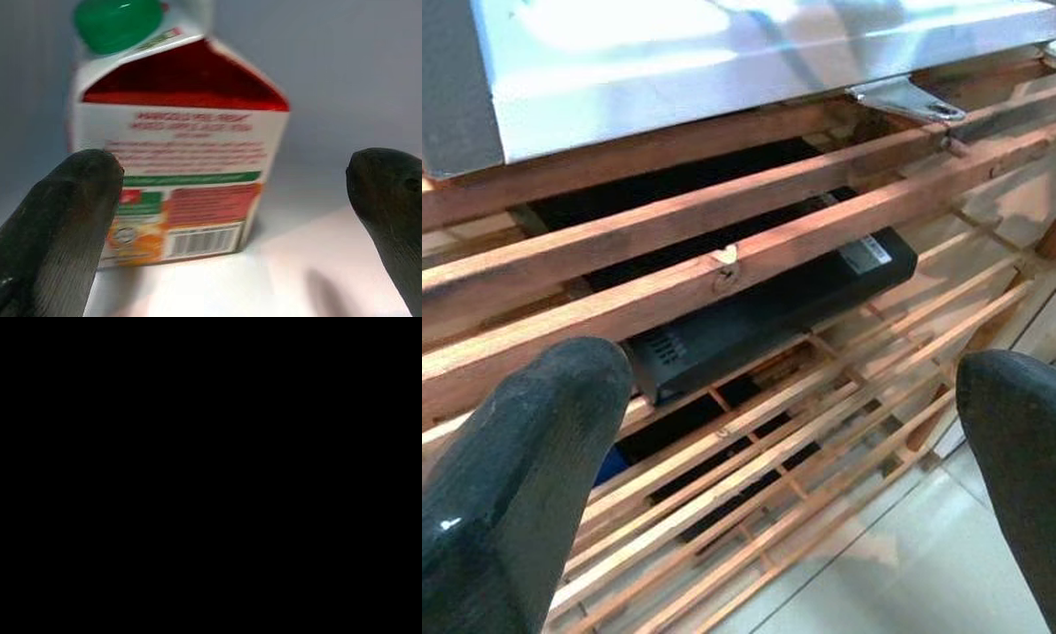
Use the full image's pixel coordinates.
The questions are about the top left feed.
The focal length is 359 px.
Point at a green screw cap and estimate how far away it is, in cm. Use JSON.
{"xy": [118, 12], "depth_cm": 10.5}
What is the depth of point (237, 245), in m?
0.149
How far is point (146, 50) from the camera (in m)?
0.099
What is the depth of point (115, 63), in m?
0.099
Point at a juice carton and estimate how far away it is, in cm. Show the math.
Location: (178, 138)
Endpoints: (71, 136), (276, 86)
Span in pixels = sqrt((276 - 71)^2 + (136 - 86)^2) = 211 px
Real span: about 6.4 cm
Distance = focal length * real span / span in pixels = 359 * 6.4 / 211 = 10.9 cm
